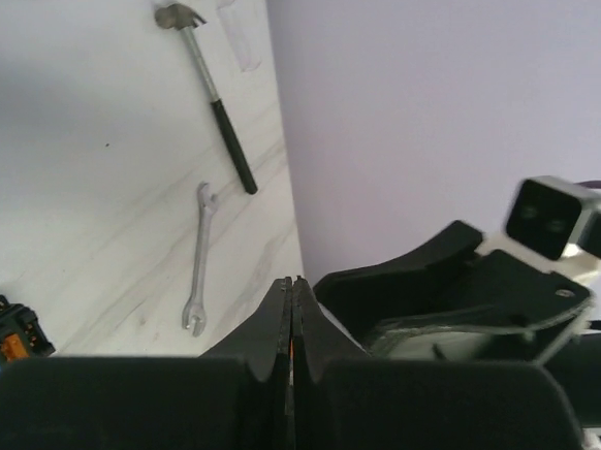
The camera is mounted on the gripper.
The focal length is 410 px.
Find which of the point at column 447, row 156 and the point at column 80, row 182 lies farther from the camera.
The point at column 447, row 156 is more distant.
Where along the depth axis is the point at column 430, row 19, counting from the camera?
That's 672 millimeters.
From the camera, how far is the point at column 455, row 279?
238 millimeters or so.
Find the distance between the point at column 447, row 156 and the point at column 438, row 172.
30 millimeters
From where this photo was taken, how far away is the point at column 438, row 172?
680 millimeters or so.
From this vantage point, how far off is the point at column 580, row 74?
Roughly 620 millimeters from the viewpoint.
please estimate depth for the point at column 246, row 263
Estimated at 540 millimeters.
